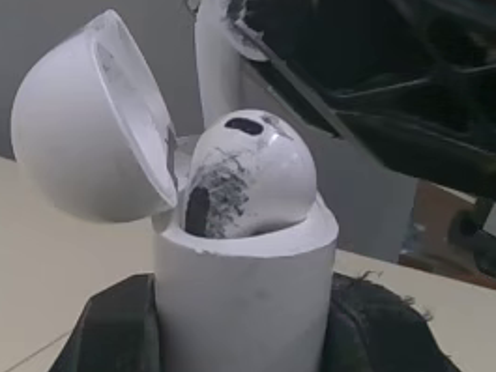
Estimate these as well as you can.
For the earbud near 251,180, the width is 1.4 cm.
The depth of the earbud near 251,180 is 7.6 cm.
